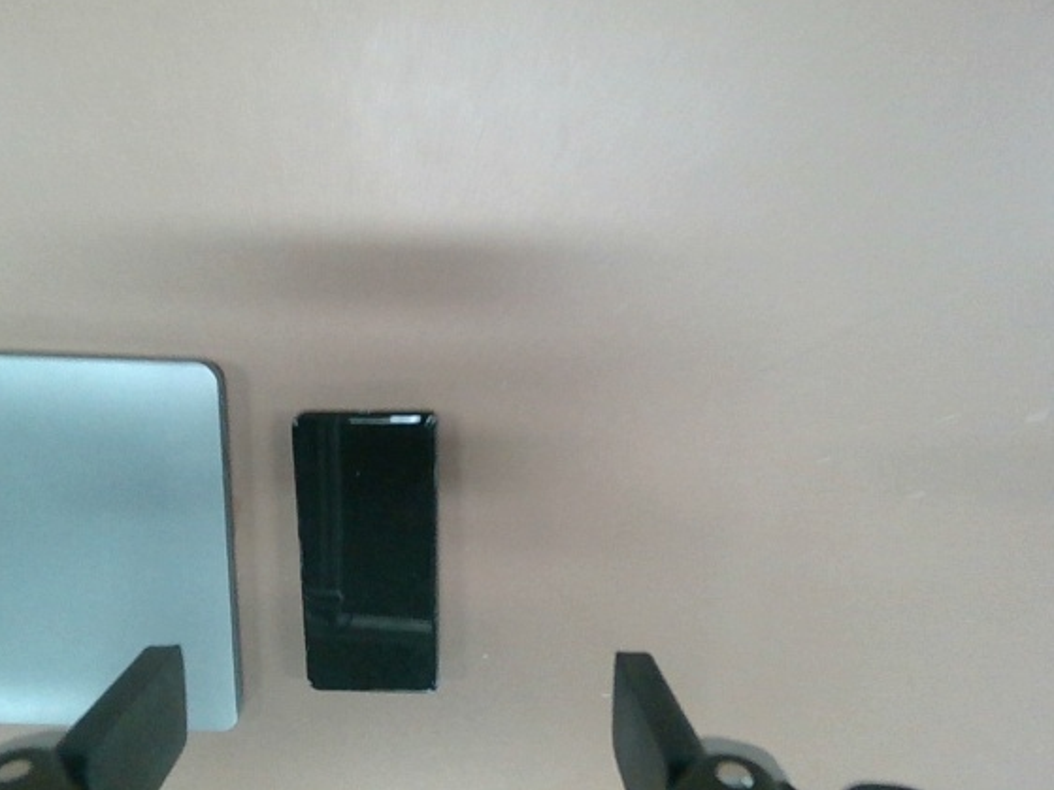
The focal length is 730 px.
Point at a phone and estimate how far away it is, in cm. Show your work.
Pixel: (370, 551)
Opposite edges: (300, 552), (435, 550)
Size in the image = √((435 − 300)² + (552 − 550)²) = 135 px
True size ≈ 7.1 cm
Depth = focal length × true size / size in the image = 730 × 7.1 / 135 = 38.4 cm
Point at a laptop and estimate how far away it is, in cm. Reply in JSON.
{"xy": [36, 513], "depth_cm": 37.1}
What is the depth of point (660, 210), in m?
0.340
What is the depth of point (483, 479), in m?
0.378
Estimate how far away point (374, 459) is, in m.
0.365
